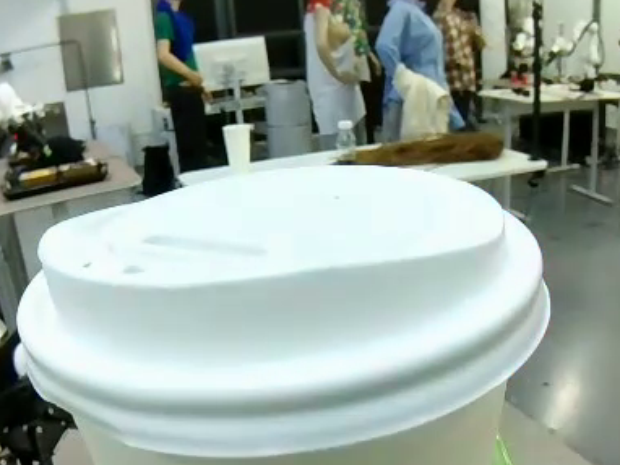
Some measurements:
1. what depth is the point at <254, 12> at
Around 630 centimetres.
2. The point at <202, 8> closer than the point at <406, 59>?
No.
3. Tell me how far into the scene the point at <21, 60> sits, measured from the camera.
Around 539 centimetres.
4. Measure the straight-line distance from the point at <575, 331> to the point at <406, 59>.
Around 154 centimetres.
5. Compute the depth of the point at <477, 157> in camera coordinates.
Around 204 centimetres.
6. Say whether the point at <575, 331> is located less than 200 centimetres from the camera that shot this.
No.
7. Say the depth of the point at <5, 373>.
Around 42 centimetres.
